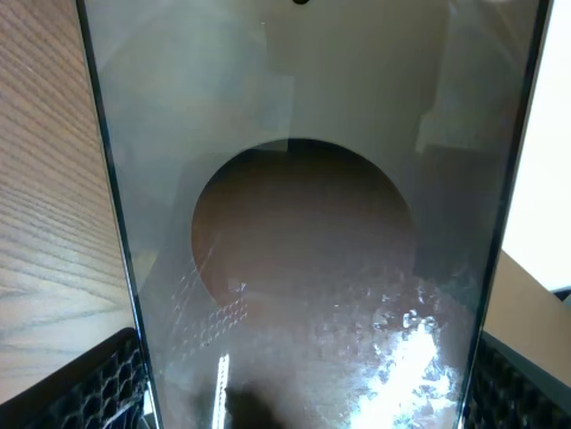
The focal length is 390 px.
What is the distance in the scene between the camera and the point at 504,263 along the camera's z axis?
2.799 feet

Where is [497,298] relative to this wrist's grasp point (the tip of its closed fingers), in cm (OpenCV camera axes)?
(46.6, 15.2, 73.1)

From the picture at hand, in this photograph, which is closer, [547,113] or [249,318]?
[249,318]

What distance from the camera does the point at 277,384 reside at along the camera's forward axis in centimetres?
9.5

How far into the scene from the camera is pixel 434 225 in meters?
0.079

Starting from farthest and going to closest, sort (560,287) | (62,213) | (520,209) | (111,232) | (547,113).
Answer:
(560,287)
(520,209)
(547,113)
(111,232)
(62,213)

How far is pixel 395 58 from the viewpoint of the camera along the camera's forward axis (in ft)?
0.227

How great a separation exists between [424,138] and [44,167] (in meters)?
0.185

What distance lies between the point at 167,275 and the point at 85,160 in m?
0.144

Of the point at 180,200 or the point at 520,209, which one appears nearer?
the point at 180,200

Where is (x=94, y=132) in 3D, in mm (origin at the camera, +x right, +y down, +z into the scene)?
(-93, -40, 194)

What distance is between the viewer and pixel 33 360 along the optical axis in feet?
1.066

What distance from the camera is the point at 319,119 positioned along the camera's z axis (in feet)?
0.244

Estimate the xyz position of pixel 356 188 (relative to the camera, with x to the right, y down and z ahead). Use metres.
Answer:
(0.014, -0.005, 0.078)

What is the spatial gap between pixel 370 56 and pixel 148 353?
0.275 ft

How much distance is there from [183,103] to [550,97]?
56.4 cm

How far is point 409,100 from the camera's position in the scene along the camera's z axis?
0.071 m

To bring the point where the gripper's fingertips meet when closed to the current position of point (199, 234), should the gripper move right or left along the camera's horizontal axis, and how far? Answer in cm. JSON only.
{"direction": "left", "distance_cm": 2.3}

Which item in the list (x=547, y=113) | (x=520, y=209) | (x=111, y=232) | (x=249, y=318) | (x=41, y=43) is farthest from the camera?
(x=520, y=209)

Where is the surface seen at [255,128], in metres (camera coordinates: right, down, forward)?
(-0.006, -0.017, 0.076)

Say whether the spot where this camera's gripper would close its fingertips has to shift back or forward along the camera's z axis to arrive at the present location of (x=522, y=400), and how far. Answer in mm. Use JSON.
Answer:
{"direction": "back", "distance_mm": 24}

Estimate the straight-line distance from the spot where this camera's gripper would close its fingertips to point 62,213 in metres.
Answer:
0.184

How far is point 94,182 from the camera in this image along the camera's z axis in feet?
0.720

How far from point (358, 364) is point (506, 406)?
32mm

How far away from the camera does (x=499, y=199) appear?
0.245 feet

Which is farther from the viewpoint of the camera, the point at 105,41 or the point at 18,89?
the point at 18,89

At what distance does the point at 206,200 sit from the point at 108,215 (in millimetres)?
192
